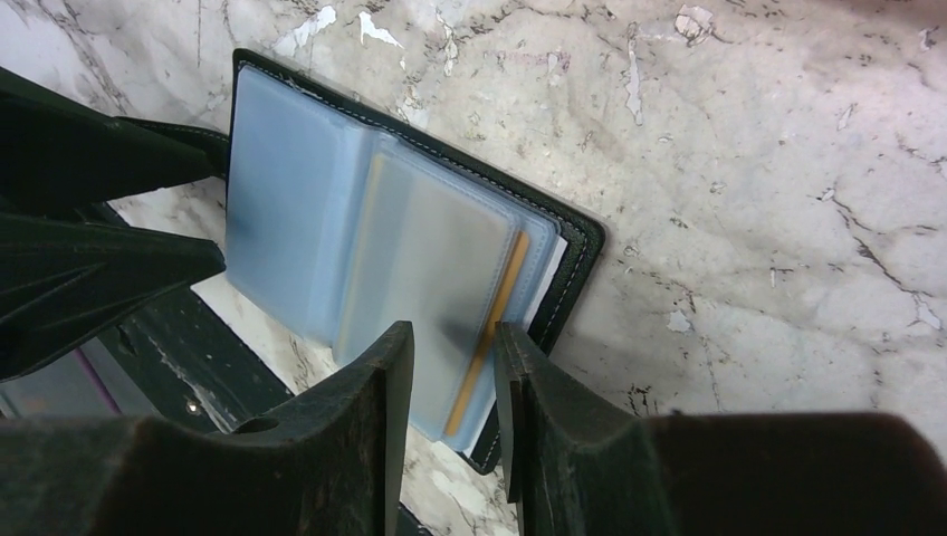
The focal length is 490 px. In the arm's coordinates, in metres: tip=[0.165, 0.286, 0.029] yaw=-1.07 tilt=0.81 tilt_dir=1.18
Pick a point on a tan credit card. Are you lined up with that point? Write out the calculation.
Tan credit card: pixel (505, 285)
Where the gripper would land if it went straight down: (469, 322)
Gap right in the picture ≈ 0.013 m
Gap up in the picture ≈ 0.015 m
Picture right, in the arm's axes = (cos(yaw), sin(yaw)) = (cos(-1.07), sin(-1.07)) = (0.480, -0.877)
Picture up, in the arm's axes = (-sin(yaw), cos(yaw)) = (0.877, 0.480)
Move = gap right · picture right + gap up · picture up = 0.013 · (0.480, -0.877) + 0.015 · (0.877, 0.480) = (0.019, -0.004) m
New position = tip + move = (0.165, 0.286) + (0.019, -0.004) = (0.184, 0.282) m
Length of the move = √(0.019² + (-0.004)²) = 0.019 m
Lined up (within 0.02 m)? 0.019 < 0.02, so yes
